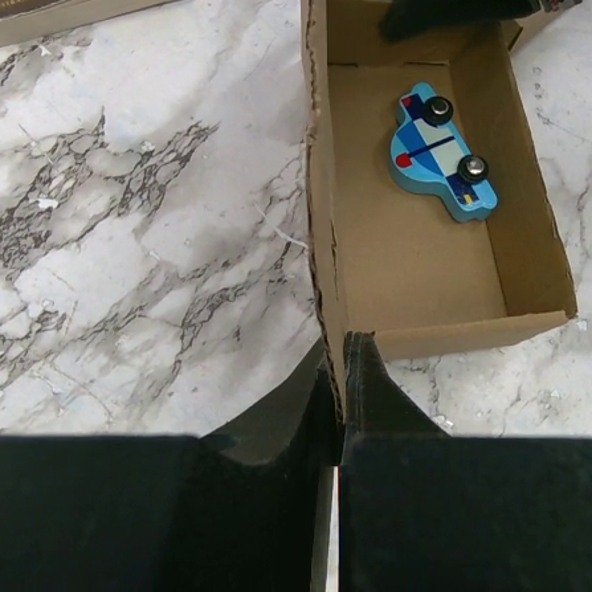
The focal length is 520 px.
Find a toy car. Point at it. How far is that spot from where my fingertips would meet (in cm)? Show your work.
Where the fingertips would meet: pixel (343, 345), depth ≈ 14.9 cm
Toy car: pixel (433, 158), depth ≈ 27.3 cm
Ahead = object depth - fingertip depth = 27.3 - 14.9 = 12.4 cm
Right of the fingertips ≈ 4.1 cm
Down from the fingertips ≈ -8.3 cm
Total distance = √(ahead² + right² + down²) = √(12.4² + 4.1² + (-8.3)²) = 15.5 cm
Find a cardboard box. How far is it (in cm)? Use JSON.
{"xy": [415, 277], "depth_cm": 27.0}
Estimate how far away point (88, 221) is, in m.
0.25
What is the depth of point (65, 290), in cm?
24.3
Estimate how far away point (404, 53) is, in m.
0.29
